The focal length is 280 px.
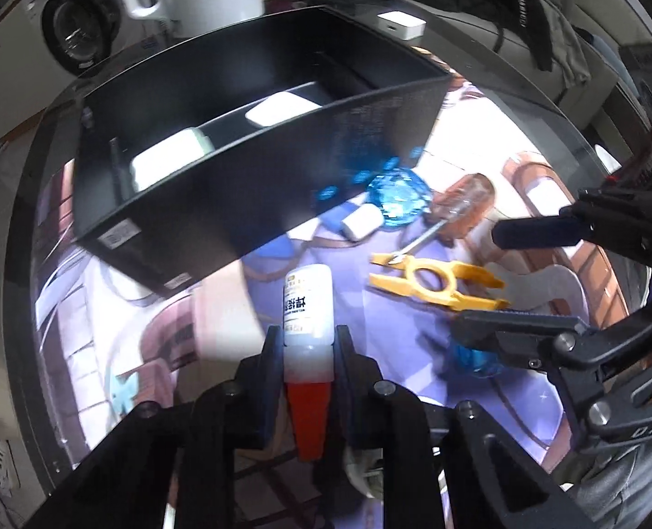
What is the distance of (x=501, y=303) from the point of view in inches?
4.94

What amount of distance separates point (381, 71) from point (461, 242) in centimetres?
11.6

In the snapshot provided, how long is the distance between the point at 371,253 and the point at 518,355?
9.2 centimetres

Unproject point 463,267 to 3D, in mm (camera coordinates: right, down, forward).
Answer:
(75, 1, 141)

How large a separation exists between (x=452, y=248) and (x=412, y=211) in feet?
0.106

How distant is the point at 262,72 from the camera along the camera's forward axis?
0.164 meters

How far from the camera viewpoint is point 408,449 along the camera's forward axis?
57 mm

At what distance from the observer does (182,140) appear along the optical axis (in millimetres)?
147

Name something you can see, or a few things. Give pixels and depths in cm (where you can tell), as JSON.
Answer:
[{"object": "glue bottle", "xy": [308, 310], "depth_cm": 11.6}, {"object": "black box", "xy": [228, 177], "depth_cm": 9.0}, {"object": "jacket-draped sofa", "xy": [516, 7]}, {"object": "washing machine", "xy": [81, 26]}]

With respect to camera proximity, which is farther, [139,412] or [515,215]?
[515,215]

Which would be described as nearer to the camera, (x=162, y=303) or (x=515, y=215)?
(x=162, y=303)

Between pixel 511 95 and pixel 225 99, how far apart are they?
0.311 meters

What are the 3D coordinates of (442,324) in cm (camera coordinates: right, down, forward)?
(6.1, 3.1, 13.5)

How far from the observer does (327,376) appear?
108 millimetres

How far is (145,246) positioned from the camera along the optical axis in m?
0.090

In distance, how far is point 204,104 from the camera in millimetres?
158

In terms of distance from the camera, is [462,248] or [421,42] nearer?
[462,248]

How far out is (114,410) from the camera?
0.106 metres
